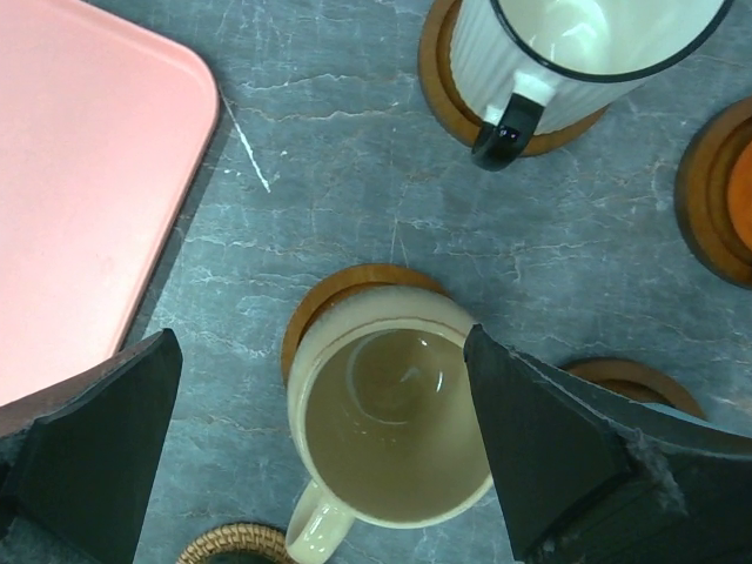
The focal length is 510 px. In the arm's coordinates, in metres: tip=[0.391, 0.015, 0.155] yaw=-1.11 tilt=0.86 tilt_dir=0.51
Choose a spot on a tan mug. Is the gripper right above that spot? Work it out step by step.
Tan mug: pixel (383, 425)
Where the gripper would land: (332, 321)
Offset right in the picture ~ 0.025 m
Offset up in the picture ~ -0.066 m
Picture right, in the arm's axes = (cos(yaw), sin(yaw)) = (cos(-1.11), sin(-1.11)) = (0.445, -0.896)
Picture up, in the arm's axes = (-sin(yaw), cos(yaw)) = (0.896, 0.445)
Move = offset right * picture right + offset up * picture up = 0.025 * (0.445, -0.896) + (-0.066) * (0.896, 0.445) = (-0.048, -0.052) m
Goal = tip + move = (0.391, 0.015) + (-0.048, -0.052) = (0.343, -0.037) m
Length of the move = sqrt((-0.048)**2 + (-0.052)**2) = 0.071 m
Lined up (within 0.02 m)? 0.071 >= 0.02, so no
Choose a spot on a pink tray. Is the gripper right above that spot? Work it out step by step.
Pink tray: pixel (24, 114)
Where the gripper would land: (332, 321)
Offset right in the picture ~ -0.190 m
Offset up in the picture ~ 0.115 m
Picture right, in the arm's axes = (cos(yaw), sin(yaw)) = (cos(-1.11), sin(-1.11)) = (0.445, -0.896)
Picture up, in the arm's axes = (-sin(yaw), cos(yaw)) = (0.896, 0.445)
Move = offset right * picture right + offset up * picture up = -0.190 * (0.445, -0.896) + 0.115 * (0.896, 0.445) = (0.018, 0.221) m
Goal = tip + move = (0.391, 0.015) + (0.018, 0.221) = (0.409, 0.236) m
Length of the move = sqrt(0.018**2 + 0.221**2) = 0.222 m
Lined up (within 0.02 m)? 0.222 >= 0.02, so no
